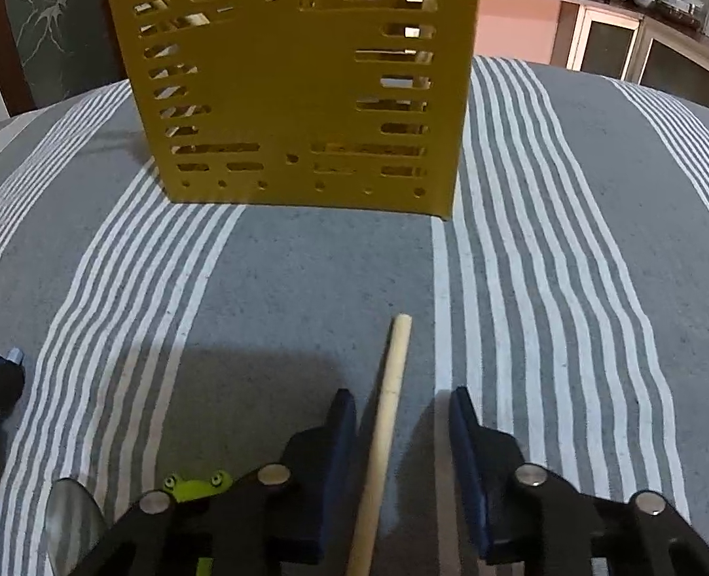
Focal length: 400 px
pixel 201,215-pixel 355,273 closer to camera ... pixel 355,273
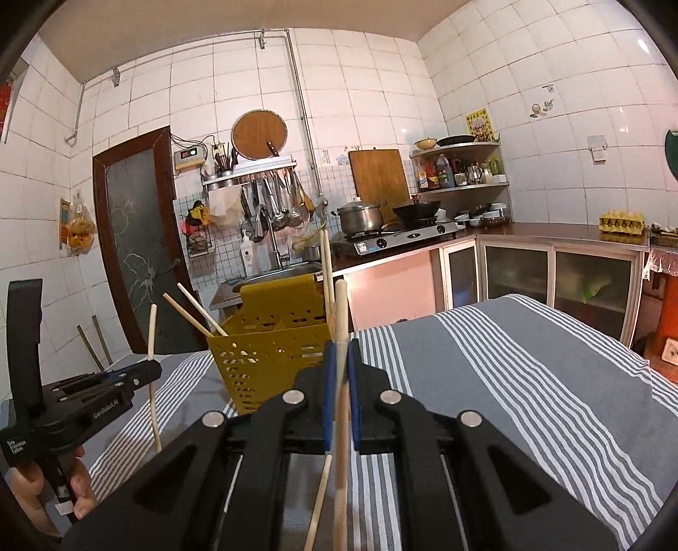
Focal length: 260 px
pixel 208,109-pixel 304,435 closer to camera ... pixel 304,435
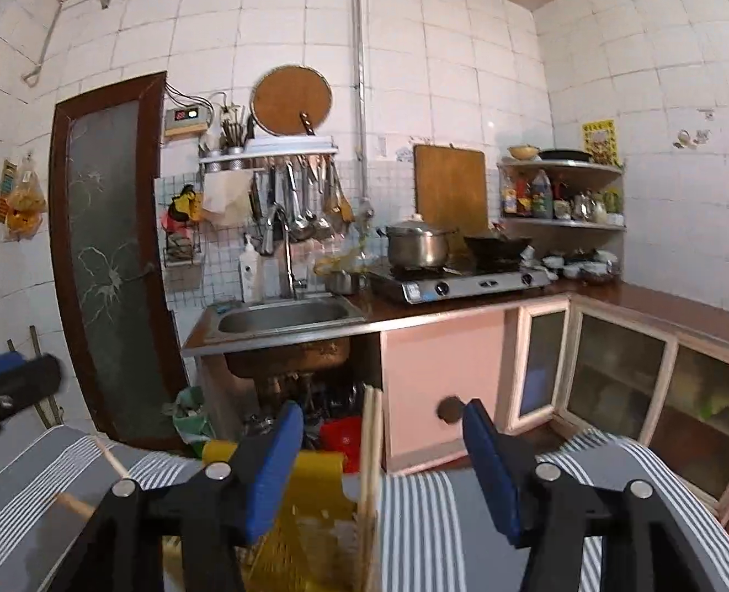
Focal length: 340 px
pixel 473,569-pixel 238,185 closer to camera ... pixel 473,569
